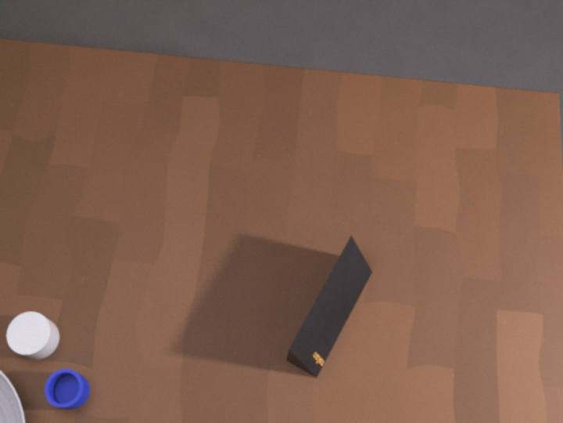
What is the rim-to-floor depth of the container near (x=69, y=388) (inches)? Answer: 0.8 inches
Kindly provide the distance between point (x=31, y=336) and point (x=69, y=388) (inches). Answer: 2.2 inches
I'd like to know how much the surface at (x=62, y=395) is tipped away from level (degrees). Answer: 0°
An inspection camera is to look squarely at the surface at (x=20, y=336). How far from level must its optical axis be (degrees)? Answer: 90°
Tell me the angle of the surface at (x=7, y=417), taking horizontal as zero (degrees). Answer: 39°
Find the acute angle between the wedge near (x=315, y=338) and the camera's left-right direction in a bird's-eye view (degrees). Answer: 61°
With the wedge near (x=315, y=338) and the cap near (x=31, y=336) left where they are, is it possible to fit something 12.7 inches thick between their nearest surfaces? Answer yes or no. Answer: no
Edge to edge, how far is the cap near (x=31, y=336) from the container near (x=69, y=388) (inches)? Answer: 0.9 inches
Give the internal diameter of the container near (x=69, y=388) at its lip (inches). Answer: 1.0 inches
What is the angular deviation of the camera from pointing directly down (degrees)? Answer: 20°
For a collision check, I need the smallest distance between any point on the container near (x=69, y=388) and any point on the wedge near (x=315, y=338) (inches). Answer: 6.9 inches
